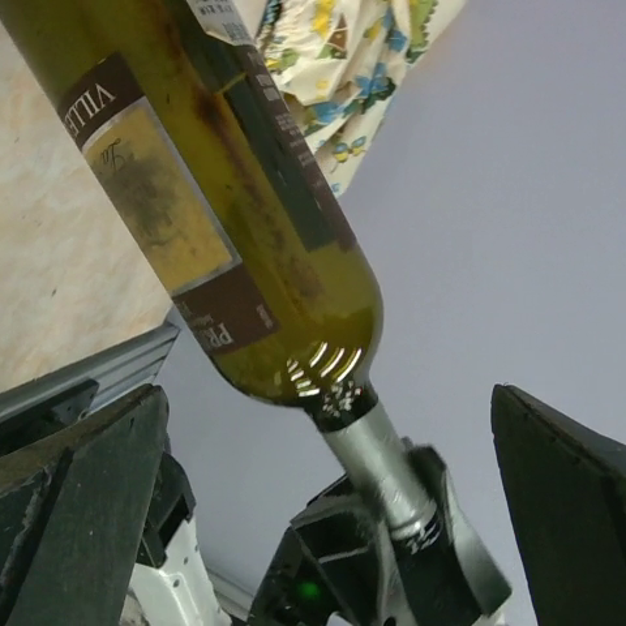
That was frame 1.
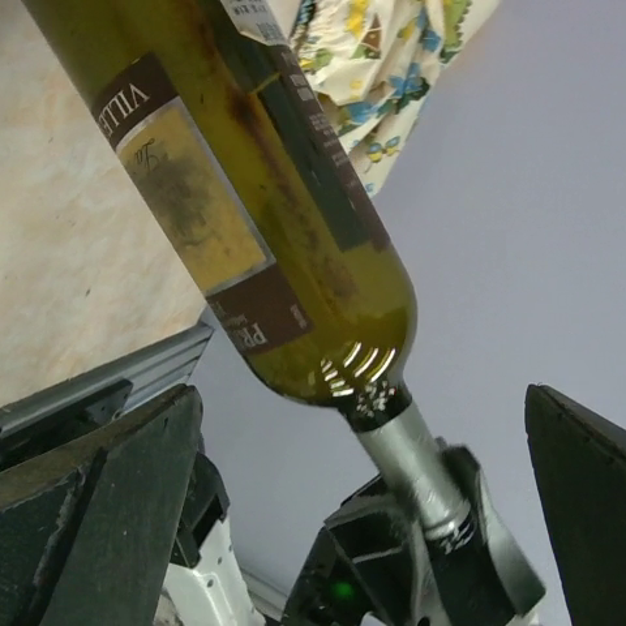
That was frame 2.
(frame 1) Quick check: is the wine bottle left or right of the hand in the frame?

left

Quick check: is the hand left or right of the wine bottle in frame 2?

right

